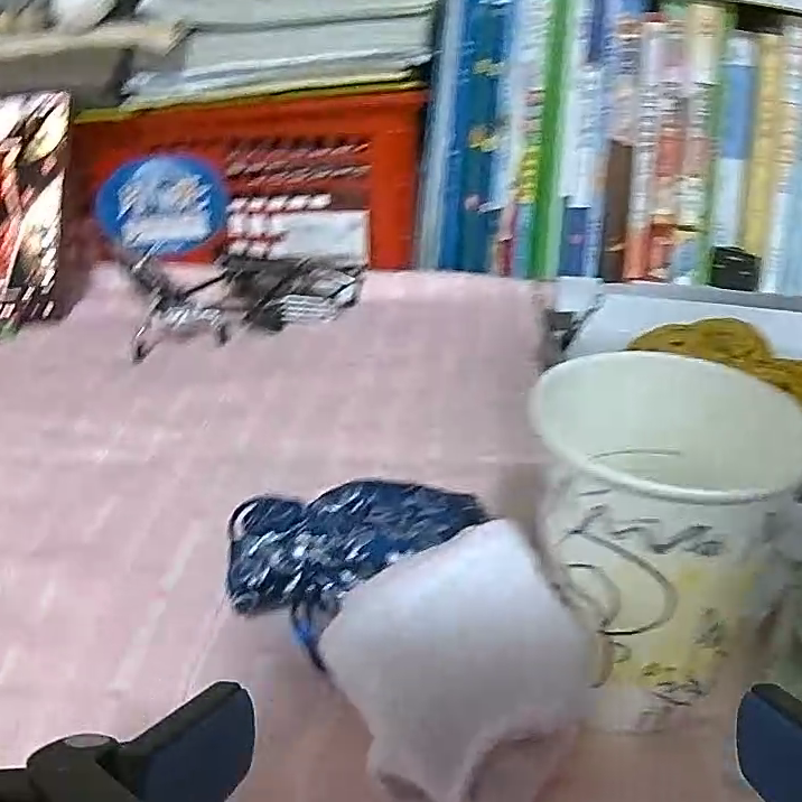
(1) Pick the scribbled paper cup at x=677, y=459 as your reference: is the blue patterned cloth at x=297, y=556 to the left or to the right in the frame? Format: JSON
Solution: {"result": "left"}
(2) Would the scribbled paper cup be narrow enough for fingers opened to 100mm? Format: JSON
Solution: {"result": true}
